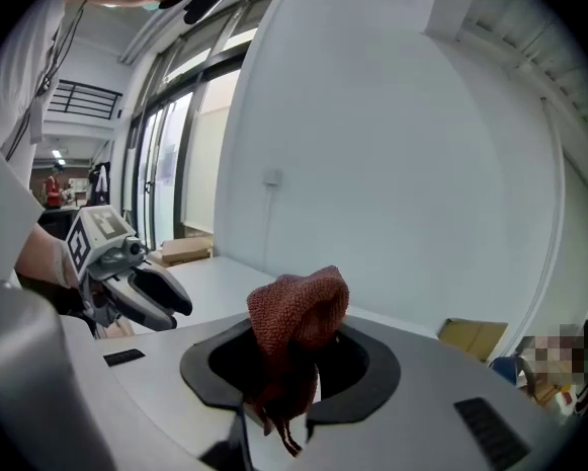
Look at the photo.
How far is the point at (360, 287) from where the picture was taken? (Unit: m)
0.667 m
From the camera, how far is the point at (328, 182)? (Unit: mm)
654 mm
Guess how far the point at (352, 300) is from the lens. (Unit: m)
0.688 m
